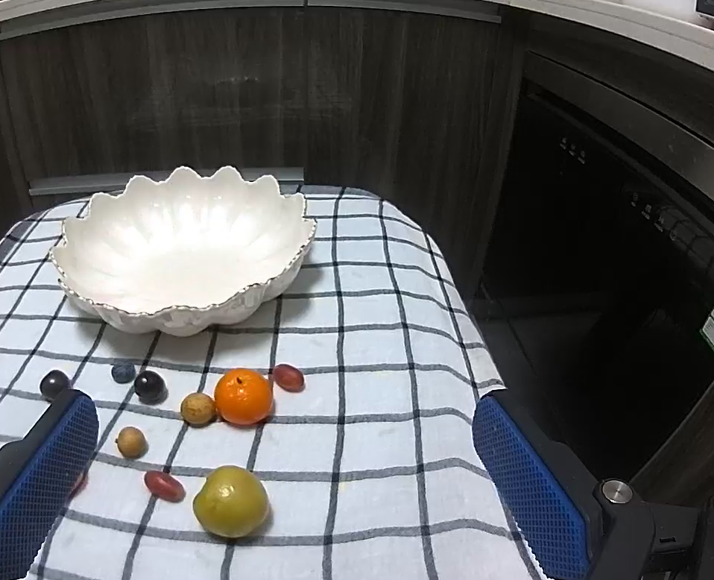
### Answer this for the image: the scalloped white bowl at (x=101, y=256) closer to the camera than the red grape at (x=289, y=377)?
No

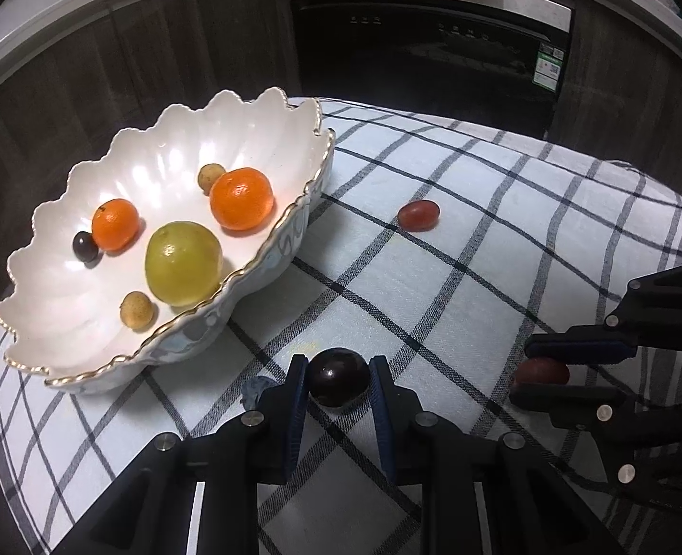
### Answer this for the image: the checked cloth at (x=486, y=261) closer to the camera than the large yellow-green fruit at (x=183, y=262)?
No

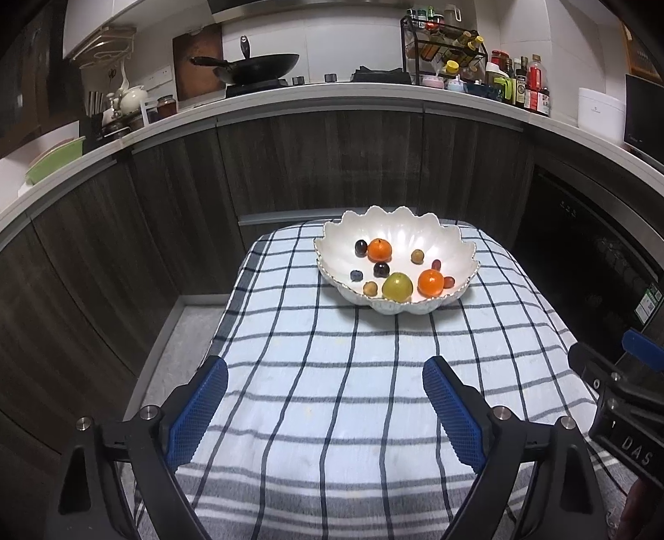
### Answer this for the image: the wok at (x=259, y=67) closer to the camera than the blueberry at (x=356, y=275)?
No

